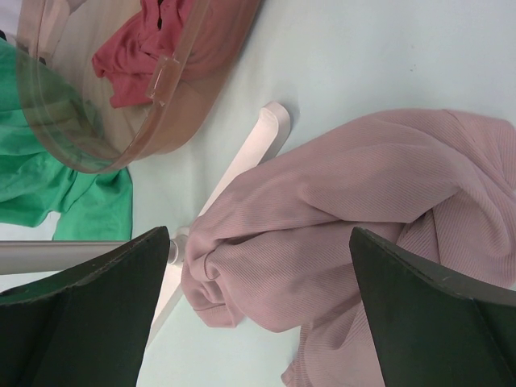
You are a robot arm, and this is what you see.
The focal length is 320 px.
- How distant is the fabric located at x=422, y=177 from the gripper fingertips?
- 0.115 m.
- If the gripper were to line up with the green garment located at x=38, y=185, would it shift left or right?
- Left.
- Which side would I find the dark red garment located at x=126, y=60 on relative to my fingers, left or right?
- Left.
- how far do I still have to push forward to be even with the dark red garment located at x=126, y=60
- 0.338 m.
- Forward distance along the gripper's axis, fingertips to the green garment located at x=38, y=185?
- 0.188 m.
